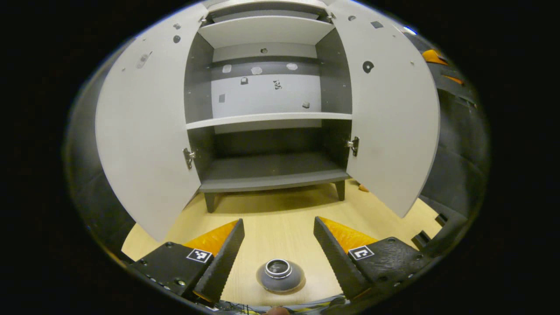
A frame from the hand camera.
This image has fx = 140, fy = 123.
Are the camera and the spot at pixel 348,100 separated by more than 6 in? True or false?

true

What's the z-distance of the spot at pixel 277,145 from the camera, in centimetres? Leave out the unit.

58.0

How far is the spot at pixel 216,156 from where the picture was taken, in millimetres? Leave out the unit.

544

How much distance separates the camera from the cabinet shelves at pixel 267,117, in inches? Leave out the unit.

11.9

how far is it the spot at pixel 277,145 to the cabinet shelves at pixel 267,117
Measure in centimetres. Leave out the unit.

28.2

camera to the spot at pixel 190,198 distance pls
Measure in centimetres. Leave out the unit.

27.8

